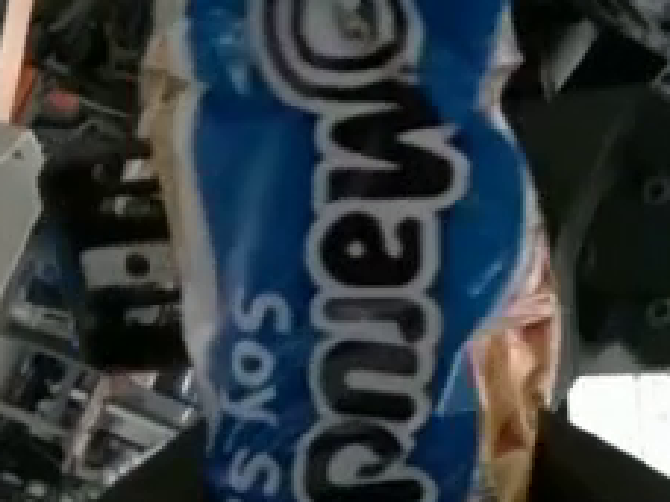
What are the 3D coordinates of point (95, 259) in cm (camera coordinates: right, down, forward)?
(-5.7, 0.2, 22.3)

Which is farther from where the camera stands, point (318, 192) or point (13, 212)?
point (13, 212)

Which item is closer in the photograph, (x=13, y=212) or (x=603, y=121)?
(x=603, y=121)

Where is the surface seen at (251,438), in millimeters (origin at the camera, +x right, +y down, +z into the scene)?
(-7, 15, 77)

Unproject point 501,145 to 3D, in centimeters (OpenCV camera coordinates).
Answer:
(1.3, -0.8, 7.4)

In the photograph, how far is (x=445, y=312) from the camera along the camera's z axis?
7.5 cm

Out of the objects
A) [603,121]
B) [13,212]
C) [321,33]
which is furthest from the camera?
[13,212]

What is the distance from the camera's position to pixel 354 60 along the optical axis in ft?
0.242

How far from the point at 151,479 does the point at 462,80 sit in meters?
0.043

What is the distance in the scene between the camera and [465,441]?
0.077m

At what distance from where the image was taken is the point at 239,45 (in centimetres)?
7.5

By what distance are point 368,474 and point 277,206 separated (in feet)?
0.075

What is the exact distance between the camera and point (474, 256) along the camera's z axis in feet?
0.244

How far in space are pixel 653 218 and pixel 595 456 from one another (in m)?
0.100

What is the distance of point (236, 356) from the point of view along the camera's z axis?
0.254ft

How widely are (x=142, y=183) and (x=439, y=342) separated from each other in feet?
0.529

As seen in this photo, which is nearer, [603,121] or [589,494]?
[589,494]

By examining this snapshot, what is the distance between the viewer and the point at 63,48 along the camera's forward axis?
3599 millimetres

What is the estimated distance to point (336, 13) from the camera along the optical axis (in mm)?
74

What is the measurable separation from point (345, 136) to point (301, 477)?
2.8 cm

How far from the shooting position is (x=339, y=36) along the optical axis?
0.242 feet

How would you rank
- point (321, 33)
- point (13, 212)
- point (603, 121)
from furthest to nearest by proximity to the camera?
point (13, 212) → point (603, 121) → point (321, 33)
